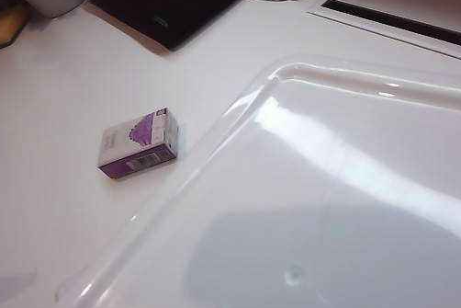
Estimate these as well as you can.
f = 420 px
1. How much distance separates the camera from the white-and-purple box? (Unit: inches) A rough figure will do. Answer in JSON.
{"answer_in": 16}
2. Give me the longest visible dimension of the white-and-purple box. (Unit: inches) A rough figure will do. Answer in JSON.
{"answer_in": 3}
